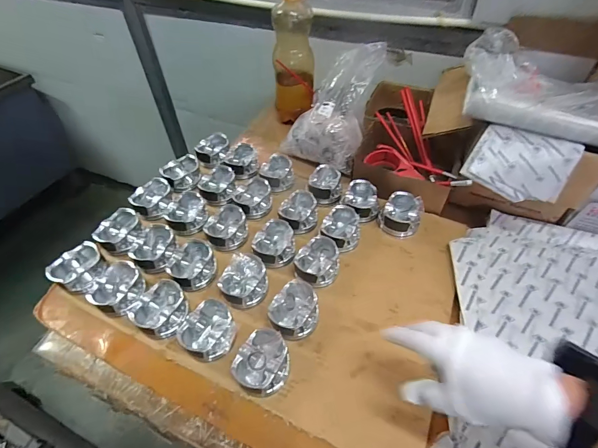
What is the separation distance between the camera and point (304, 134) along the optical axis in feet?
2.570

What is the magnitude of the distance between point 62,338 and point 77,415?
111.1 cm

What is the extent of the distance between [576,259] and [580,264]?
0.036 ft

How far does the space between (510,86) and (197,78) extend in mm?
1127

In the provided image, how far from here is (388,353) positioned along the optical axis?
0.501 metres

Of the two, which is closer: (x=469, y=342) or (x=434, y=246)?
(x=469, y=342)

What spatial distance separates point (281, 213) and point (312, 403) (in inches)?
13.18

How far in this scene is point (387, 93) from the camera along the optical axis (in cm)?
88.3

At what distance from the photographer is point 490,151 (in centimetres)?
55.8

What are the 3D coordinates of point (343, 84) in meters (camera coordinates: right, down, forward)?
(0.100, -0.310, 0.744)

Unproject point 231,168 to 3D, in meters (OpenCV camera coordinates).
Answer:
(-0.145, -0.120, 0.719)

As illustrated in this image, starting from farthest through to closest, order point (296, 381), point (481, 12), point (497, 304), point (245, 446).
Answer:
point (481, 12) > point (497, 304) > point (296, 381) > point (245, 446)

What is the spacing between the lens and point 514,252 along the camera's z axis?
617 mm

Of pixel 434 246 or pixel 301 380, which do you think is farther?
pixel 434 246

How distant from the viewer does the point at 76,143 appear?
1.849m

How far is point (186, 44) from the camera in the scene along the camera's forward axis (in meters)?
1.215

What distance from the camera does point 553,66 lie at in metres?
0.742

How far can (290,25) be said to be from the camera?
0.760m

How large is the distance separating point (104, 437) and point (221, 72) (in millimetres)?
1511

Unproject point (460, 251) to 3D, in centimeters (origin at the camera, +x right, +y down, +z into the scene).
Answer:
(29.7, 5.1, 61.3)

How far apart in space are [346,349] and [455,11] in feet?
2.572

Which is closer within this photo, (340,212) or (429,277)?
(429,277)

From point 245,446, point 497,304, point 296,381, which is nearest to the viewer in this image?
point 245,446
